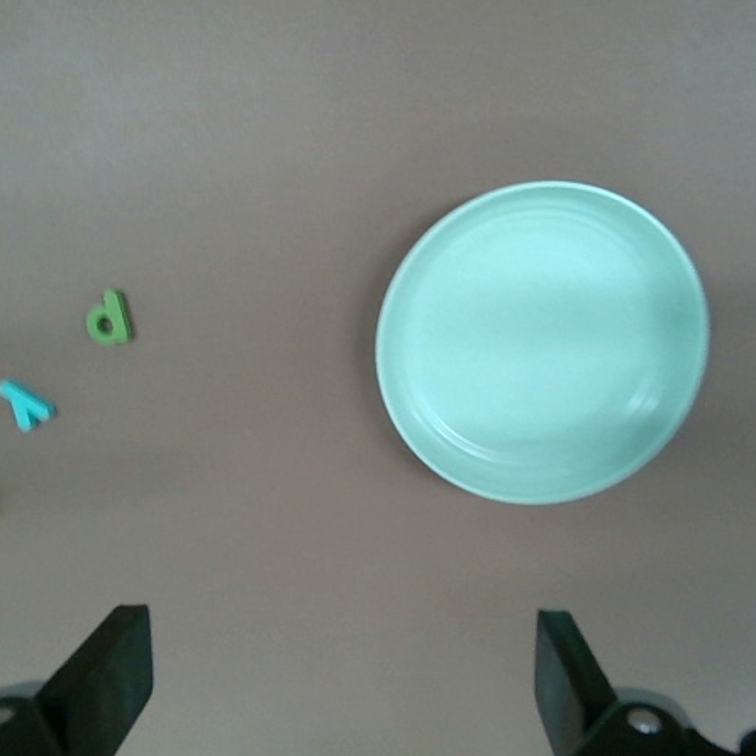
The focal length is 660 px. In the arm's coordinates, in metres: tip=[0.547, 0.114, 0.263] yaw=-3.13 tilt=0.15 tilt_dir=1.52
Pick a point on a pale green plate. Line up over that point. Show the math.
Pale green plate: at (543, 341)
Where the gripper would land: (374, 368)
Offset right in the picture ≈ 0.105 m
Offset up in the picture ≈ 0.018 m
Picture right, in the arm's axes = (cos(yaw), sin(yaw)) = (cos(-3.13), sin(-3.13)) = (-1.000, -0.012)
Picture up, in the arm's axes = (-sin(yaw), cos(yaw)) = (0.012, -1.000)
Move = offset right × picture right + offset up × picture up = 0.105 × (-1.000, -0.012) + 0.018 × (0.012, -1.000) = (-0.105, -0.019) m
Target = tip + move = (0.547, 0.114) + (-0.105, -0.019) = (0.442, 0.095) m
Length of the move = √((-0.105)² + (-0.019)²) = 0.107 m
Lined up before the move (within 0.02 m)? 0.107 ≥ 0.02, so no
